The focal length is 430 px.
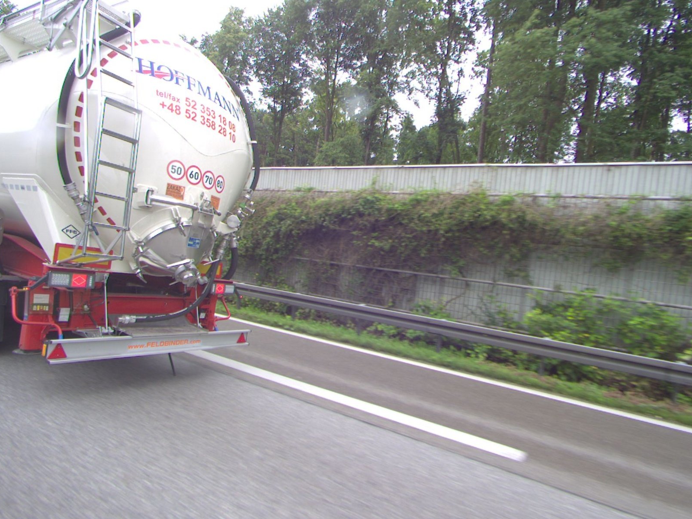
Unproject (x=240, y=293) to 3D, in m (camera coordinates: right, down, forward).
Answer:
(-1.03, 0.32, 4.17)

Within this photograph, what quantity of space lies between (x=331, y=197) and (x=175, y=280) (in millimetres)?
8100

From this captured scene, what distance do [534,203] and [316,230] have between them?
19.2 ft

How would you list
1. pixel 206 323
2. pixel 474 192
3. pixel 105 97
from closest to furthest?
1. pixel 105 97
2. pixel 206 323
3. pixel 474 192

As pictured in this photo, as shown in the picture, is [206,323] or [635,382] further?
[635,382]

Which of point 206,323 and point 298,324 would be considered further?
point 298,324

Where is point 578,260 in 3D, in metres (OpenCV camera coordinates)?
(5.13, 0.02, 9.44)

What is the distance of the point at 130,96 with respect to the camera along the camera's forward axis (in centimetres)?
341

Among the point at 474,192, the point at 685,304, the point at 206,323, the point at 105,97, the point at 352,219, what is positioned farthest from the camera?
the point at 352,219

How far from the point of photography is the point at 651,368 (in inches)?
268

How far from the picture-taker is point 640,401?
674 centimetres

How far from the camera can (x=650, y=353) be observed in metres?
8.35

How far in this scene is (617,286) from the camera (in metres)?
8.84

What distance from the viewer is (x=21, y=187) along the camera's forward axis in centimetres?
433

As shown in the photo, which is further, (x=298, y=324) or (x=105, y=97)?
(x=298, y=324)

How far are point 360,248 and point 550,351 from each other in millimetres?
5790

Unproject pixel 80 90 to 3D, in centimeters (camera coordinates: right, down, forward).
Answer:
(-218, -133, 353)

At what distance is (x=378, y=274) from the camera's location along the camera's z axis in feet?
38.9

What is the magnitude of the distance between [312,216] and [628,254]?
7759 millimetres

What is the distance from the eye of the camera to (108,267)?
11.8 feet

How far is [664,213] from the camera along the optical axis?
8.24 meters

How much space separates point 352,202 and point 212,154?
7.96 meters

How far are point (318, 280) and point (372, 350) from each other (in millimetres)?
4714
